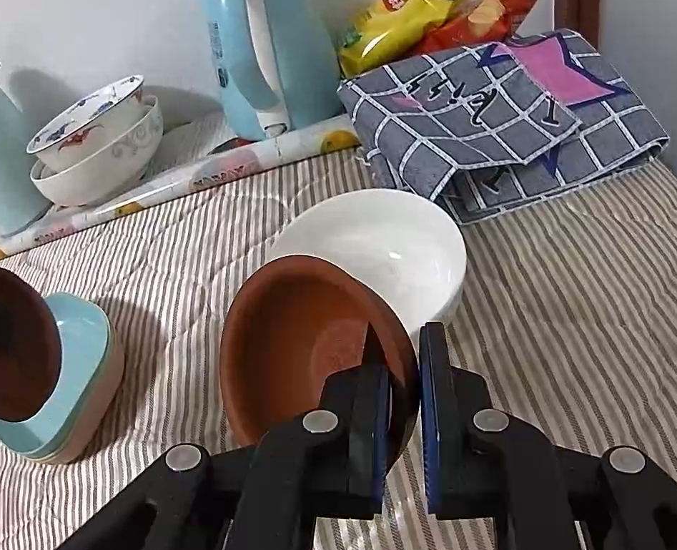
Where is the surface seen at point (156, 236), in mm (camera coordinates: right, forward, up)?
(-188, 426, 35)

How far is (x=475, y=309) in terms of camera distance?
28.6 cm

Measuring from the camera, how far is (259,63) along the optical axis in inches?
15.60

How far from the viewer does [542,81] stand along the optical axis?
0.348 metres

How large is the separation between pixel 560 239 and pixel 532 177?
0.068 meters

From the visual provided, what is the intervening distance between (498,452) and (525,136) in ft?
1.106

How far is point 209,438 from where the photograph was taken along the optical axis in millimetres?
269

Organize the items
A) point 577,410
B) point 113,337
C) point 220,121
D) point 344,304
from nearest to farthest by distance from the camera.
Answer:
1. point 344,304
2. point 577,410
3. point 113,337
4. point 220,121

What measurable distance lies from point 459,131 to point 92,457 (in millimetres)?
394

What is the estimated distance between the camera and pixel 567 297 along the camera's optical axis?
0.888ft

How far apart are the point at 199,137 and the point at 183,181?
0.425ft

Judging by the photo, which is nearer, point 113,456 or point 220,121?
point 113,456

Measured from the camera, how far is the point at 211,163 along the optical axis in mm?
437

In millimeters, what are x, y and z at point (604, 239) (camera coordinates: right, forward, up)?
(202, 291, 23)

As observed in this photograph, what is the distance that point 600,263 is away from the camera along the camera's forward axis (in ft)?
0.915

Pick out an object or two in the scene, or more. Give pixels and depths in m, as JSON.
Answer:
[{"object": "folded cloth", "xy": [502, 114], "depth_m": 0.357}, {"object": "plain bowl", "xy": [396, 251], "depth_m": 0.293}]

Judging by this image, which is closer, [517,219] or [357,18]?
[517,219]

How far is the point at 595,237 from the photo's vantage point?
0.967 feet
